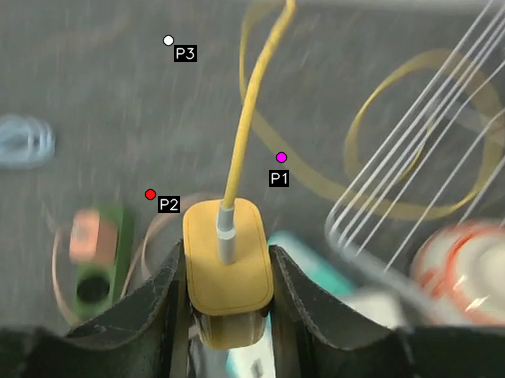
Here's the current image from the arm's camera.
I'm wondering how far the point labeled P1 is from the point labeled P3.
~0.250 m.
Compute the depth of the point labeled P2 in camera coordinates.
~0.455 m.
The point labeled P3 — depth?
~0.549 m.
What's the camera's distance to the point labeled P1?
~0.450 m.
